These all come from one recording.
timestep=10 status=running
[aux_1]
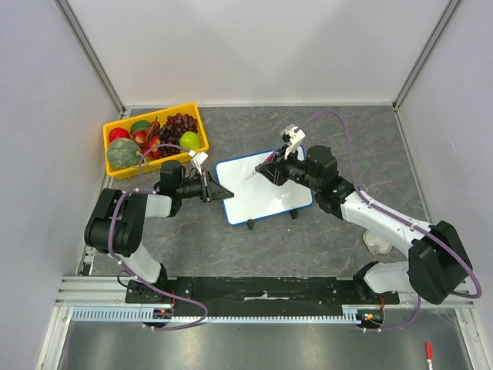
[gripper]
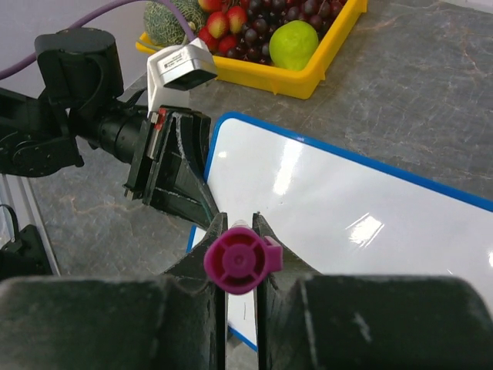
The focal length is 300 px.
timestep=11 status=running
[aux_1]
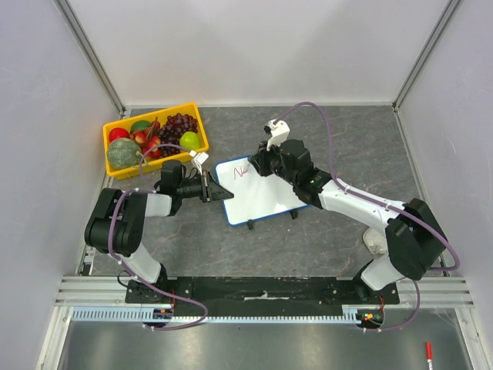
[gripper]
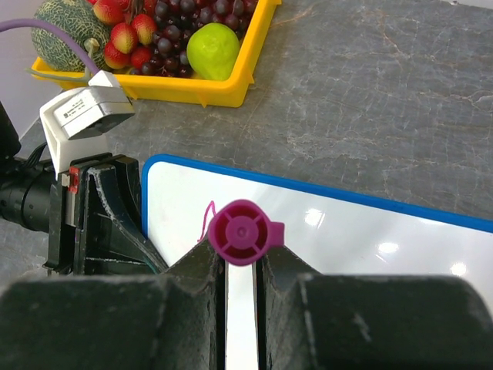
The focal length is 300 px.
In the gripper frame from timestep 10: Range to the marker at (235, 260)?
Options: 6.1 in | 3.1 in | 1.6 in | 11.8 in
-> 3.1 in
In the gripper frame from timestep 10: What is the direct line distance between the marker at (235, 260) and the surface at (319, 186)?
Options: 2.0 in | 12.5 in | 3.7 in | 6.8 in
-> 6.8 in
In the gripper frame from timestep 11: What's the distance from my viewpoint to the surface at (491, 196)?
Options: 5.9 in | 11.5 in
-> 11.5 in
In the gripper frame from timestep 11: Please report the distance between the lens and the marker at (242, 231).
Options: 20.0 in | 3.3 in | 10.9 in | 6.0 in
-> 3.3 in
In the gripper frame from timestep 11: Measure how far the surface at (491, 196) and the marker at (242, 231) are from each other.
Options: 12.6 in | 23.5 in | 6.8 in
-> 12.6 in
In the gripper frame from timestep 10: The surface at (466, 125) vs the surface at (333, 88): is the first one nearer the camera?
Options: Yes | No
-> Yes
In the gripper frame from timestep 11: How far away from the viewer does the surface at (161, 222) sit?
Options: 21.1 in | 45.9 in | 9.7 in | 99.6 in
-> 9.7 in
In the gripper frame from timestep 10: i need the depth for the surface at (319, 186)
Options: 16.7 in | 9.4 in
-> 9.4 in
